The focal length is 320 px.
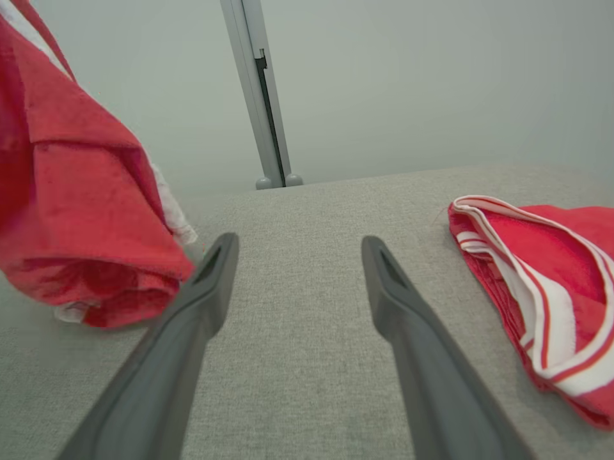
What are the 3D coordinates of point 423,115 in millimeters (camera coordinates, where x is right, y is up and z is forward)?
(236, 232, 629)

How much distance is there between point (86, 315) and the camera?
23.5 centimetres

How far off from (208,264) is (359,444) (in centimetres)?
13.9

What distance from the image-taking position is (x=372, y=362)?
7.82 inches

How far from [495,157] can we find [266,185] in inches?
19.91

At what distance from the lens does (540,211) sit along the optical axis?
252mm

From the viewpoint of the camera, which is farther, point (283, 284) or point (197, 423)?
point (283, 284)

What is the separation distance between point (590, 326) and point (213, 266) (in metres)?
0.21

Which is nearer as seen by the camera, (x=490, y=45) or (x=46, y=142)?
(x=46, y=142)

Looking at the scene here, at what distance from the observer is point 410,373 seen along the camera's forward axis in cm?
6.9

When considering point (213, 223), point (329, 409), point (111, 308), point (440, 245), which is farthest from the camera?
point (213, 223)

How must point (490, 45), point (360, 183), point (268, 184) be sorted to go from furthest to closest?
point (268, 184) → point (490, 45) → point (360, 183)

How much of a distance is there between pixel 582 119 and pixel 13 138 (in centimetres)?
86.8

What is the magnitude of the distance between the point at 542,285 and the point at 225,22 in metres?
0.62

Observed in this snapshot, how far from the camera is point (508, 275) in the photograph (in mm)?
211

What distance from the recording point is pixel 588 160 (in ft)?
2.17

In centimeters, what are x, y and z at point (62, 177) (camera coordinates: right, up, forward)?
(-15.2, 3.3, 18.9)

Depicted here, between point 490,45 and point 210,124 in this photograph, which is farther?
point 210,124

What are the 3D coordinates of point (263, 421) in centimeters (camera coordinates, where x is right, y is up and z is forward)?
(-2.5, -11.0, 17.9)

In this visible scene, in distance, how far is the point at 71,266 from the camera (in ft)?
0.67

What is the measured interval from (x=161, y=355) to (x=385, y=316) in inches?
2.15

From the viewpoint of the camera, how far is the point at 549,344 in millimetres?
164

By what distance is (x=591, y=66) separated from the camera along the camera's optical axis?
1.823 ft
